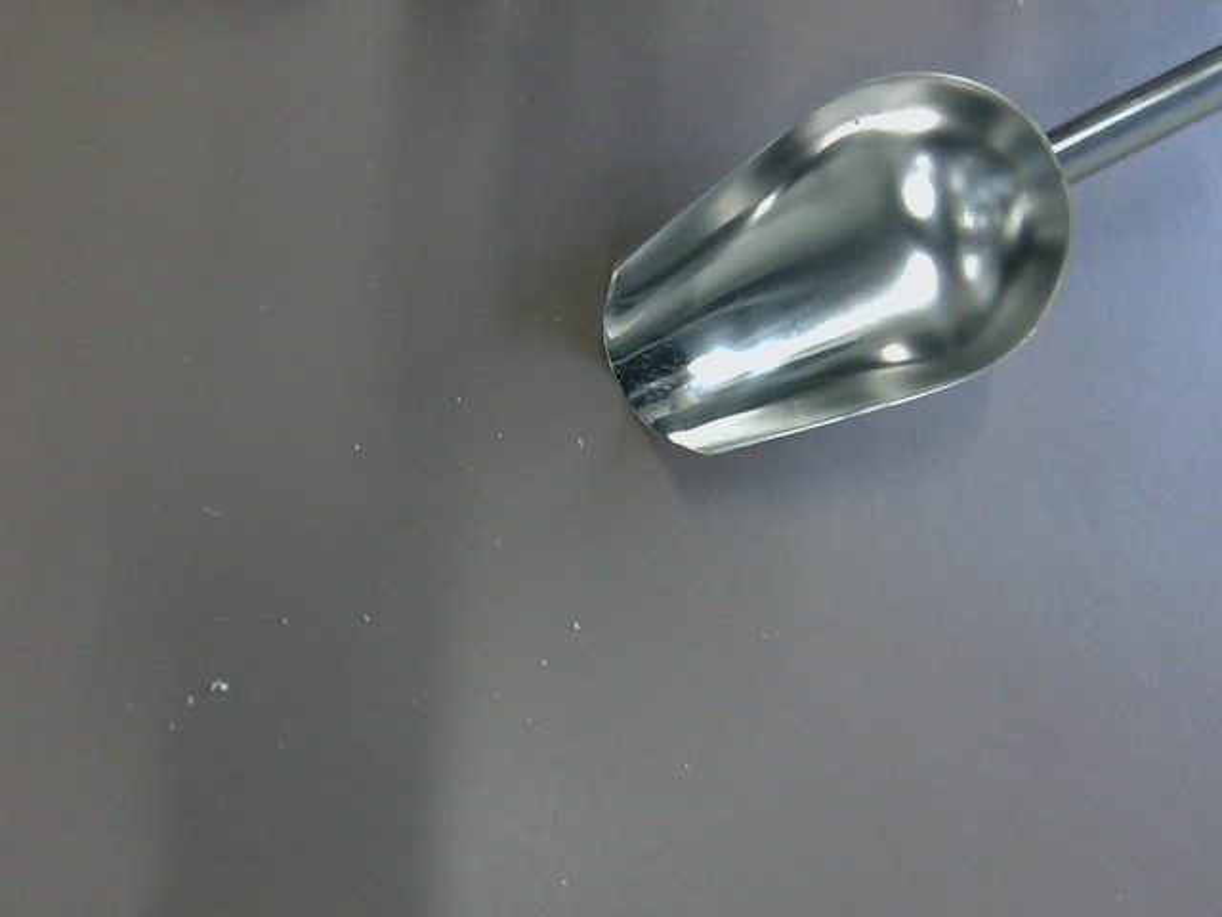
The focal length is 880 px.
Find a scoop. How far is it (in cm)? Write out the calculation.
Position in the image: (881, 253)
Edges: (846, 93), (1003, 354)
Size in the image = √((1003 - 846)² + (354 - 93)²) = 305 px
Real size ≈ 9.5 cm
Depth = focal length × real size / size in the image = 880 × 9.5 / 305 = 27.4 cm
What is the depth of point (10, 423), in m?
0.288
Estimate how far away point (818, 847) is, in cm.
30.5
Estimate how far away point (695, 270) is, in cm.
28.4
